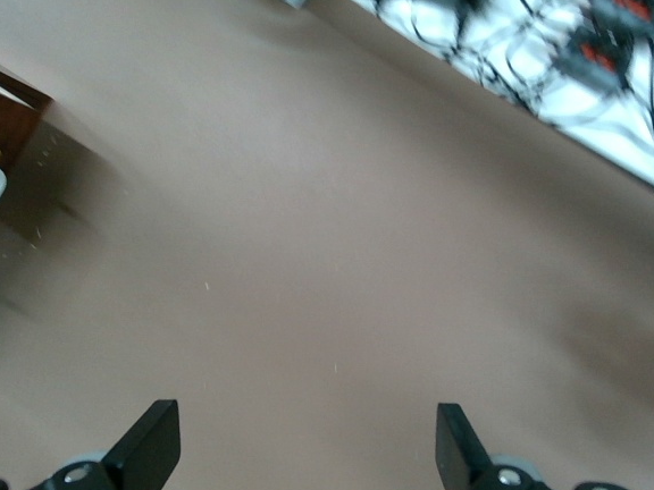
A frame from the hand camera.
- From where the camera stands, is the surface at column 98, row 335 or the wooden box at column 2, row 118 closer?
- It's the wooden box at column 2, row 118.
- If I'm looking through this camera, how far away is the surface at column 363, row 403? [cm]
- 61.9 centimeters, roughly.
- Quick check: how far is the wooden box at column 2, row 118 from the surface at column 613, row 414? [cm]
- 89.5 centimeters or so.
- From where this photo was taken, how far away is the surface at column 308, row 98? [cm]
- It's 64.1 centimeters away.
